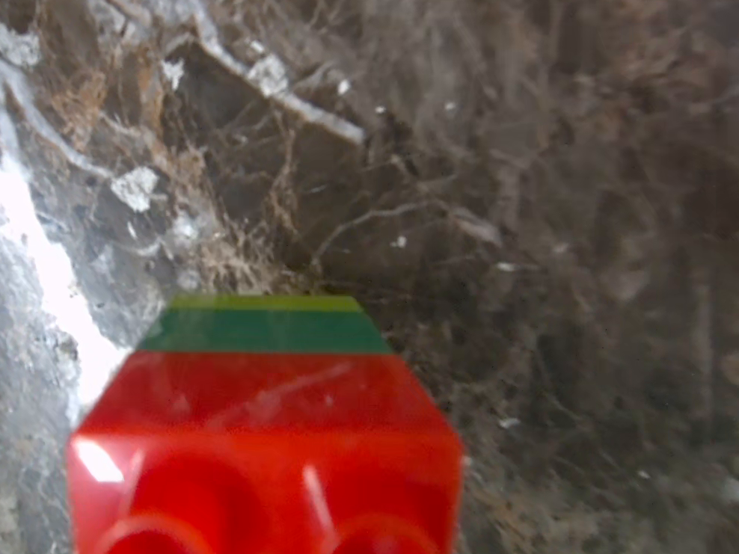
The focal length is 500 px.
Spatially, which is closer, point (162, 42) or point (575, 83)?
point (162, 42)

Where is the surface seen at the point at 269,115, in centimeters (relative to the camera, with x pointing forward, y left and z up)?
(11.6, 2.4, 3.5)

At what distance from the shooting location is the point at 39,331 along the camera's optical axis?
0.110m

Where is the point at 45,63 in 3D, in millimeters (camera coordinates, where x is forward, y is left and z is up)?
(104, 74, 46)

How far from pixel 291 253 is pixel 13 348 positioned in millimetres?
73

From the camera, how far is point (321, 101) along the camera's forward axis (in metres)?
0.118

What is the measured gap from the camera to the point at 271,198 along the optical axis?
118 mm

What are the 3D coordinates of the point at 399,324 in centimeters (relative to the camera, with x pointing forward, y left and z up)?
(12.8, -0.6, -1.1)

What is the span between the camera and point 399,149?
0.123m

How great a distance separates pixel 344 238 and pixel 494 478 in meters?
0.070

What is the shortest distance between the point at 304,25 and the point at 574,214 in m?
0.075

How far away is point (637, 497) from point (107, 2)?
172 mm

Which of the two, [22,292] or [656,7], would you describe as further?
[656,7]

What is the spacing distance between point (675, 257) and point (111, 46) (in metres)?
0.140

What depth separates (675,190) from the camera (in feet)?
0.448

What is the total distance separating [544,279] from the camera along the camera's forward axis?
0.437 feet

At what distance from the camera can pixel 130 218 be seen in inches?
4.39

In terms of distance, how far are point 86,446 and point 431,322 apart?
0.095 m

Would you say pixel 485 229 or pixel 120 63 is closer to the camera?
pixel 120 63

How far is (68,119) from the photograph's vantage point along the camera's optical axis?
0.106m

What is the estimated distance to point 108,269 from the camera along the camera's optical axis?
112mm
